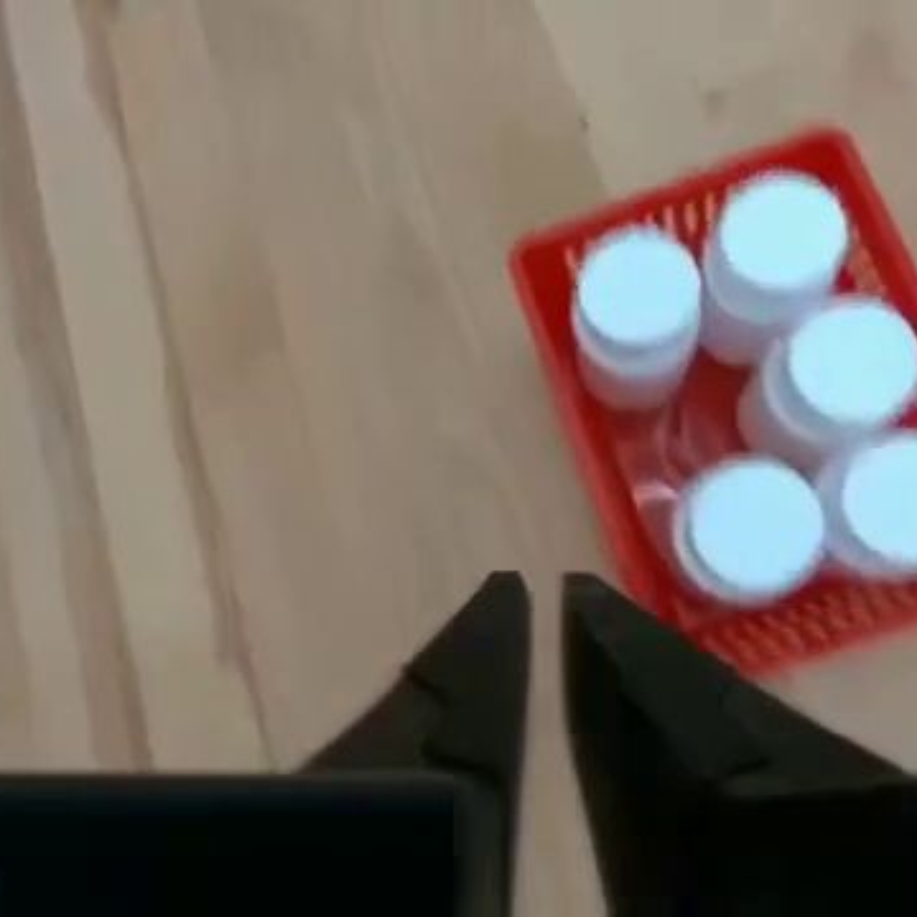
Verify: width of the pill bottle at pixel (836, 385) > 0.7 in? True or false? True
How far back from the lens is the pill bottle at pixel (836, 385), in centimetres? Approximately 22.9 cm
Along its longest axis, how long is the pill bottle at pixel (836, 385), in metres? Approximately 0.060 m
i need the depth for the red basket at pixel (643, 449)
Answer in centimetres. Approximately 30.6 cm
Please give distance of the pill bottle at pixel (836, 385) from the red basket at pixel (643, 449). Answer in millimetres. Approximately 87 mm
